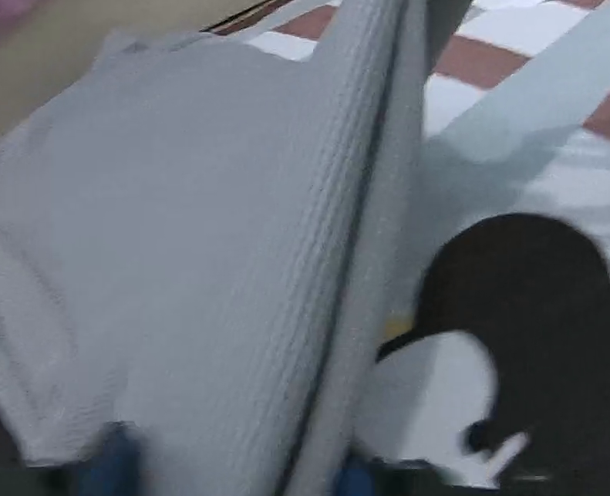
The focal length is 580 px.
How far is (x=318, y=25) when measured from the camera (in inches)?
17.61

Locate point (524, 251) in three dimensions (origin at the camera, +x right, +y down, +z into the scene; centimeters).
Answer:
(9.4, 0.0, 23.6)

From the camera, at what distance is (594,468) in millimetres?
161

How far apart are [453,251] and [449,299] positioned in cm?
2.7

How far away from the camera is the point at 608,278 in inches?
8.61

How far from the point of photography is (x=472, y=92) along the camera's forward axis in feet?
1.114

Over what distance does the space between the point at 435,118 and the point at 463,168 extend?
0.052m

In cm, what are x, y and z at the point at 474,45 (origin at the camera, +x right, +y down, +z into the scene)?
(12.6, -14.9, 39.2)

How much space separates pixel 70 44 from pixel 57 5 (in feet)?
0.111

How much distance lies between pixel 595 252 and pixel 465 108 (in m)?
0.129

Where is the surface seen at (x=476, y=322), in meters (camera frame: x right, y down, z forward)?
(0.066, 0.027, 0.212)

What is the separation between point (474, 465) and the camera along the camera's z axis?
0.169 metres

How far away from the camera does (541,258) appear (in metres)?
0.231

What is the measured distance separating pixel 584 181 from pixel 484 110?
3.14 inches

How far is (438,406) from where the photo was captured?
0.607ft

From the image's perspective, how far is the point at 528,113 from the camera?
1.037 ft

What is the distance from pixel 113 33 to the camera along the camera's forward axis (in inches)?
15.67
